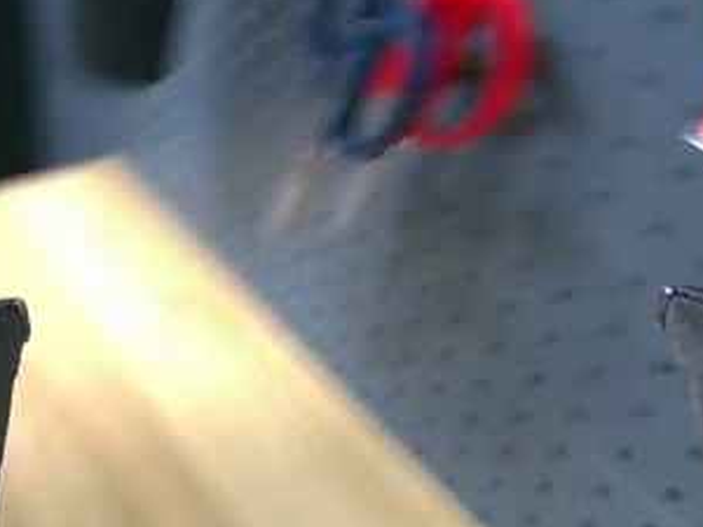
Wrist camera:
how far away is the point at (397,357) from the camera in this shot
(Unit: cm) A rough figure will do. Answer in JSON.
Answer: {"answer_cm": 47}
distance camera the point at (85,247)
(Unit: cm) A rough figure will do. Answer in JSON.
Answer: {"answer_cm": 59}
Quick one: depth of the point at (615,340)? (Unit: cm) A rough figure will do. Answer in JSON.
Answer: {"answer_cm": 35}
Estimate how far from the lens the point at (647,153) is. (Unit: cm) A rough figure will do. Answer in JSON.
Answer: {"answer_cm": 31}
